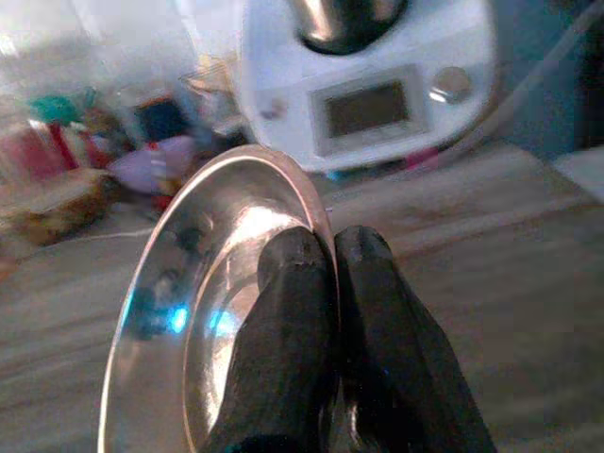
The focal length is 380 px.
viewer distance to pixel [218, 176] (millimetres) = 167
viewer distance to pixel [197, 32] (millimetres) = 637
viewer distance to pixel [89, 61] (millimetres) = 685
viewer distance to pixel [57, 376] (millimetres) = 257
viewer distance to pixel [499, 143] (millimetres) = 371
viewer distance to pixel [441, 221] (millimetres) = 283
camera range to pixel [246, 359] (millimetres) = 61
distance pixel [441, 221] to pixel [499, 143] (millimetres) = 147
